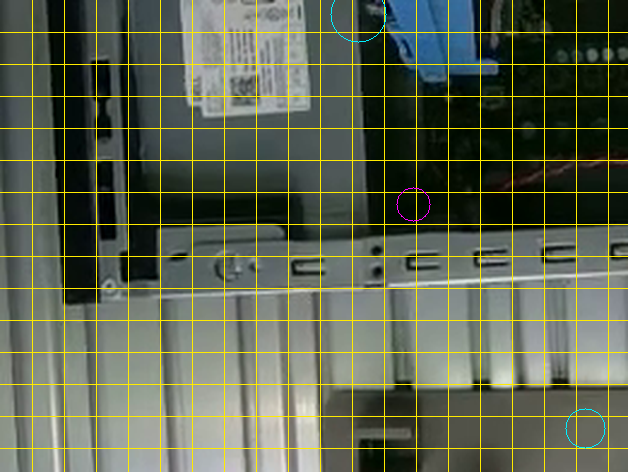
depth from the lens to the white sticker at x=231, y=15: 0.34 metres
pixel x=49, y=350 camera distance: 0.52 metres
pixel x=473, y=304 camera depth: 0.48 metres
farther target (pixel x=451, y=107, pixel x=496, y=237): Pixel x=451, y=107
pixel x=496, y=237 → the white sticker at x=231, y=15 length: 0.12 metres
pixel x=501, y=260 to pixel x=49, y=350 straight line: 0.30 metres
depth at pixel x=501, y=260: 0.30 metres
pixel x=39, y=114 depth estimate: 0.52 metres
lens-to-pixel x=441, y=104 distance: 0.46 metres
